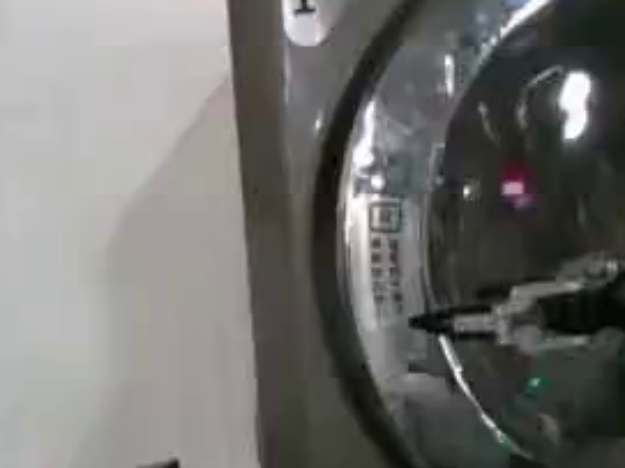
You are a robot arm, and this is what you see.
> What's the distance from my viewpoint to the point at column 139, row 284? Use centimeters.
136.3 cm
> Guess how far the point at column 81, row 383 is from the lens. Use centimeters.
135.4 cm
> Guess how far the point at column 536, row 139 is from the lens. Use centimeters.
63.9 cm
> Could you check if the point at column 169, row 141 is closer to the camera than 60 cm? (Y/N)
N
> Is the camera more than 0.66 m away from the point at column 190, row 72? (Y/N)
Y
